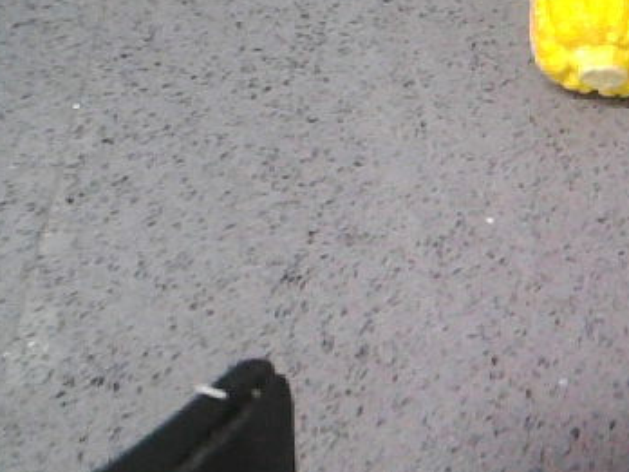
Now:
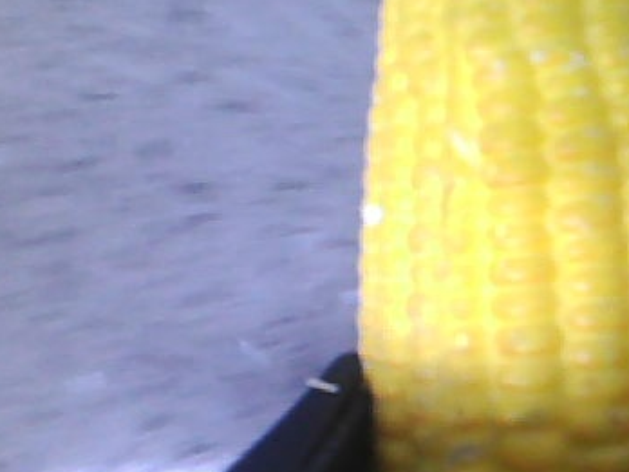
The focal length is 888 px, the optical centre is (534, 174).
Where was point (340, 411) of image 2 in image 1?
on the gripper
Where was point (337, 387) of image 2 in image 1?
on the gripper
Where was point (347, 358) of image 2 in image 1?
on the gripper
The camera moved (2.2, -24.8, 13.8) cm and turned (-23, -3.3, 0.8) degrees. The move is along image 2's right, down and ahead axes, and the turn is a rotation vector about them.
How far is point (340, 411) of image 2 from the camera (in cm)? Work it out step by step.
Same point in image 1: it moves with the camera, so can't triangulate
Depth by eye ≈ 9.6 cm
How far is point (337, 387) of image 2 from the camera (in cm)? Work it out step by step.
Same point in image 1: it moves with the camera, so can't triangulate
Depth by eye ≈ 10.2 cm
